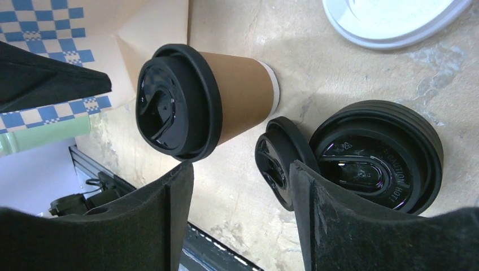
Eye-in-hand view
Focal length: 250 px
the brown cup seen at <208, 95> is the destination; in depth from the camera, the checkered bag seen at <102, 35> goes closer
Moving the checkered bag seen at <102, 35> over to the black lid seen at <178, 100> requires a horizontal shift in the frame to the right.
Best lateral move for the gripper to clear the brown cup: right.
